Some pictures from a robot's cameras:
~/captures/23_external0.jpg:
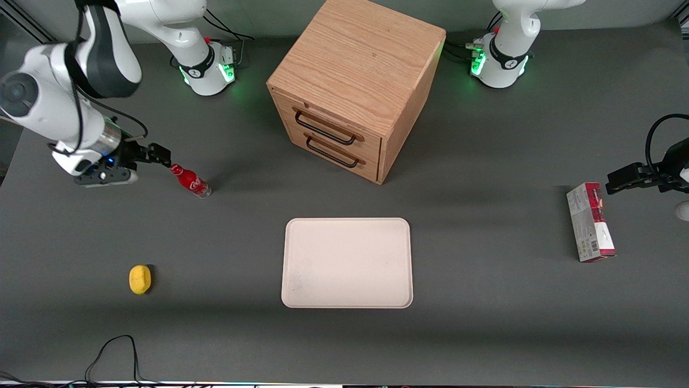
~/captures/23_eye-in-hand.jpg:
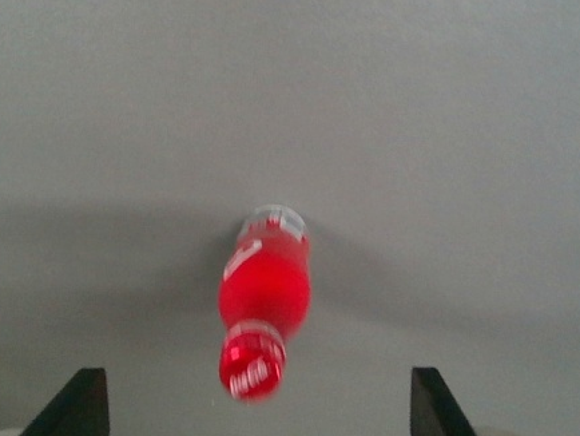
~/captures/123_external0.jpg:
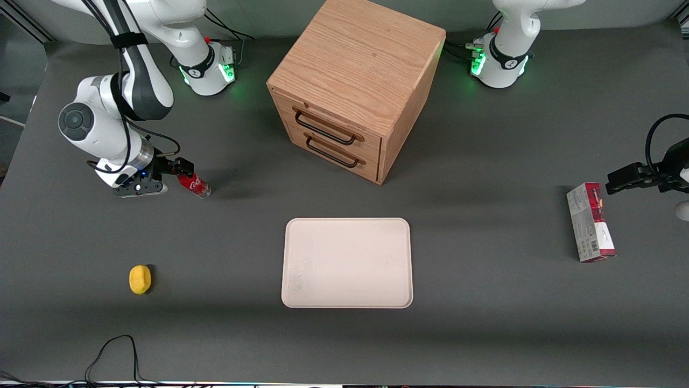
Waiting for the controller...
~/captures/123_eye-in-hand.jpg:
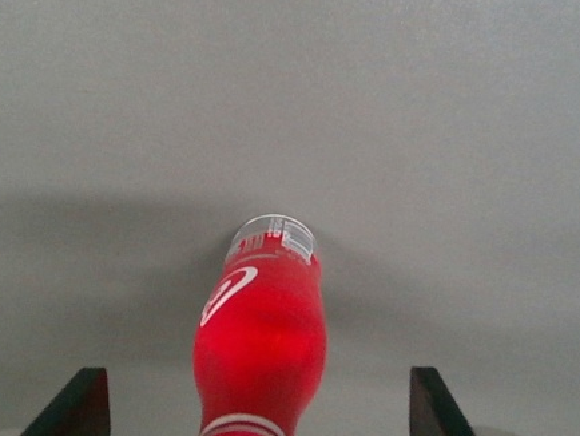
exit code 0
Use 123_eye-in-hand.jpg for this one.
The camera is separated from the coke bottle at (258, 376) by 15 cm.
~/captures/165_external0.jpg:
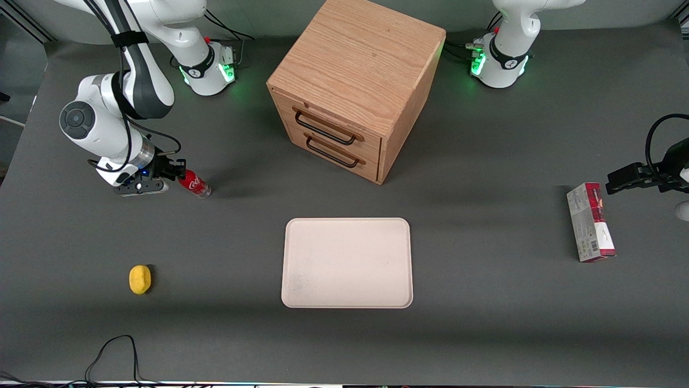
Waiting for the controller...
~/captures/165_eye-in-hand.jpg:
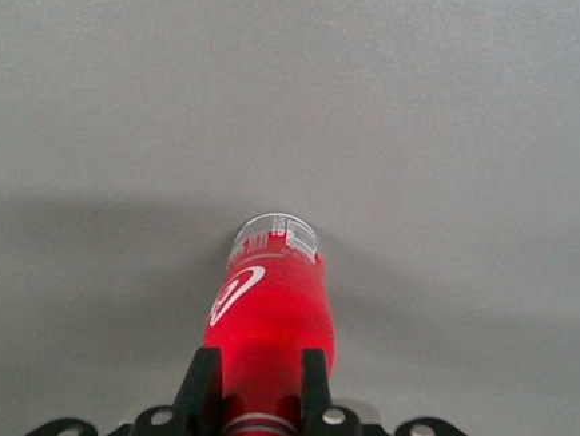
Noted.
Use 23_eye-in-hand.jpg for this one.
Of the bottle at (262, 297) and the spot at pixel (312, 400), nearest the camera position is the bottle at (262, 297).
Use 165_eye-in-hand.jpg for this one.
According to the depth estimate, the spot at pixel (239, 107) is 28 cm from the camera.
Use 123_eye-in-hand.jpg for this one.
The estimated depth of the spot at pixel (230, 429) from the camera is 13 cm.
